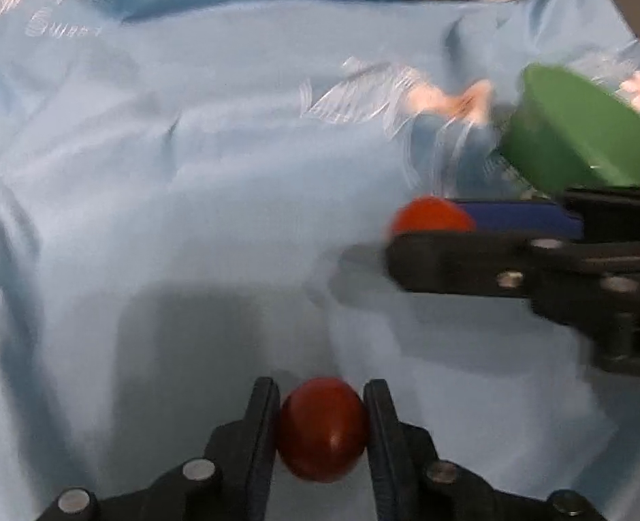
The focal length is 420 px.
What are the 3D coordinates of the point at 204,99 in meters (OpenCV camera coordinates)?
(-0.071, -0.099, 0.237)

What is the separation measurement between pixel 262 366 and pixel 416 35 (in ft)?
1.452

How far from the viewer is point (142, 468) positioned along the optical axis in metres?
0.130

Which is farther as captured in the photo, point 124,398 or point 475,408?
point 475,408

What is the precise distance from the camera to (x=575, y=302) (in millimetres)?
75

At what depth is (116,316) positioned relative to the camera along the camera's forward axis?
16.8 centimetres

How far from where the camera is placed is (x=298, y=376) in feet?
0.552

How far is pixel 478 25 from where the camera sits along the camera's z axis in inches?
18.23

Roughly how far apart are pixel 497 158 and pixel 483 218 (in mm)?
126

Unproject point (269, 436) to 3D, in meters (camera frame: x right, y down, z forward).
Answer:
(-0.012, 0.043, 0.096)

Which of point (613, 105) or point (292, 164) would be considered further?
point (613, 105)

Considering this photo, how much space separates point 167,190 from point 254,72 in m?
0.148

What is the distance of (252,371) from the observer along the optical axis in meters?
0.166

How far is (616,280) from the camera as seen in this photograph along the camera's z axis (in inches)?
2.70

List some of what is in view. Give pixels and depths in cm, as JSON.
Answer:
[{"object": "green bowl", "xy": [590, 141], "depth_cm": 32.2}, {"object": "blue floral cloth", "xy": [133, 195], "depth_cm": 20.8}, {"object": "red tomato", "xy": [323, 429], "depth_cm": 10.2}]

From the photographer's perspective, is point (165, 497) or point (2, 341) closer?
point (165, 497)

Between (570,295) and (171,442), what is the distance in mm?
140

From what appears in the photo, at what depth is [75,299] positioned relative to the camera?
168 millimetres
